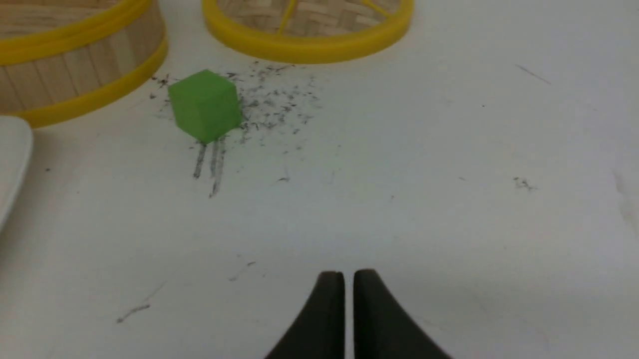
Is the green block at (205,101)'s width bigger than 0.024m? yes
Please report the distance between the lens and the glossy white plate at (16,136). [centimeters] 29.3cm
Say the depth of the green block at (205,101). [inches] 12.3in
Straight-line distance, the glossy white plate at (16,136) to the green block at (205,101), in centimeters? 12.1cm
